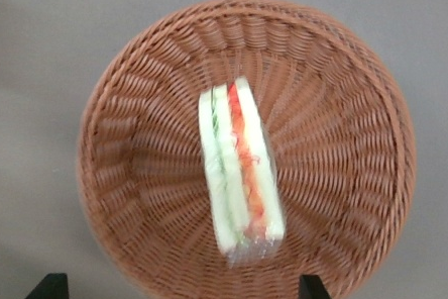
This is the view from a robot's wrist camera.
the basket located at (333, 109) vertical displacement from TCP boresight, wrist camera - 0.060 m up
the basket located at (333, 109) lateral side vs the fingertips - right
